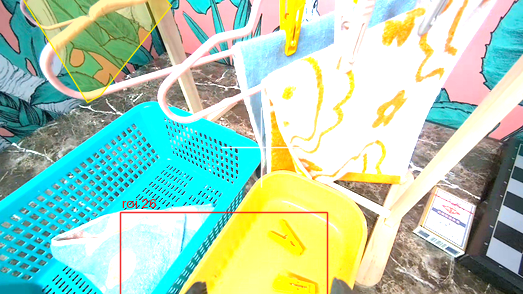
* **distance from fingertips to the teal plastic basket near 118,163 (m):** 0.367
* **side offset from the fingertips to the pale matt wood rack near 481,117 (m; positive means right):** 0.174
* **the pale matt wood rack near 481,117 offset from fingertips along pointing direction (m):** 0.106
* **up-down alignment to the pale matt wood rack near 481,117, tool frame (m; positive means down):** -0.053
